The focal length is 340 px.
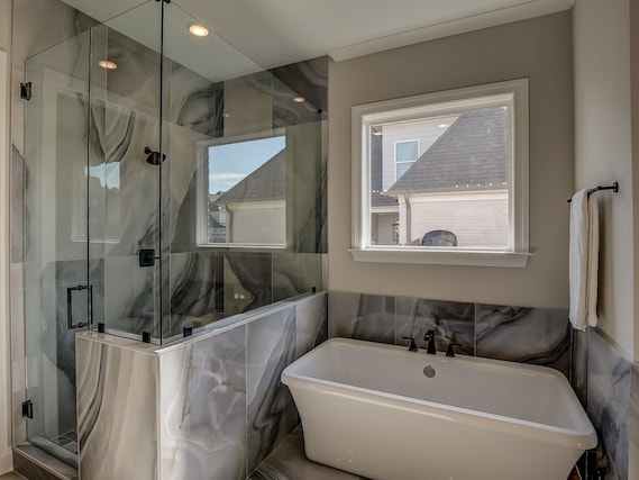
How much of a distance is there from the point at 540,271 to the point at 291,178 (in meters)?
1.92

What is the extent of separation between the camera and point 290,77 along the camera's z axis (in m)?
2.90

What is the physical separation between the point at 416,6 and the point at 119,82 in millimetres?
2008

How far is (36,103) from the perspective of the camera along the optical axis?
205 centimetres

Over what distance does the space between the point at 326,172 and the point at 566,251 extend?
1.71m

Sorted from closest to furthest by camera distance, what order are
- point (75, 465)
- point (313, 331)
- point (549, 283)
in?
point (75, 465) < point (549, 283) < point (313, 331)

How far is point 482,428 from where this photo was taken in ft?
5.06

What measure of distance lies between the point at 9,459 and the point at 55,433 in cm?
23

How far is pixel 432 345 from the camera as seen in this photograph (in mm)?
2292

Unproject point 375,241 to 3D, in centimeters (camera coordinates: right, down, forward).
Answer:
(43, 1, 265)

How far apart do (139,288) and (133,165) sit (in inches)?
32.6

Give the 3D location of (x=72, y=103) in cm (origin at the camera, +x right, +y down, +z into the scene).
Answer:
(-159, -87, 217)

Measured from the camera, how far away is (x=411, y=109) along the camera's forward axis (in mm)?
2465

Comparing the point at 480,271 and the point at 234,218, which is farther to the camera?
the point at 234,218

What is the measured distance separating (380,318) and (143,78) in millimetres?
2347

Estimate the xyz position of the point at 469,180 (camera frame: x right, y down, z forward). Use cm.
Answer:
(104, -41, 237)

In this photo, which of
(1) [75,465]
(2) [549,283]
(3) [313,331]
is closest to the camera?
(1) [75,465]

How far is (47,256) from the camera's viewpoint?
211cm

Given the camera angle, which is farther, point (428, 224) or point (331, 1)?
point (428, 224)

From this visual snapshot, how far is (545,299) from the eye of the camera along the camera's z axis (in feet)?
7.05

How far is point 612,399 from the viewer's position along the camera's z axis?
1456mm

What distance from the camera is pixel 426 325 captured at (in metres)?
2.43

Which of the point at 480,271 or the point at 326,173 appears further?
the point at 326,173
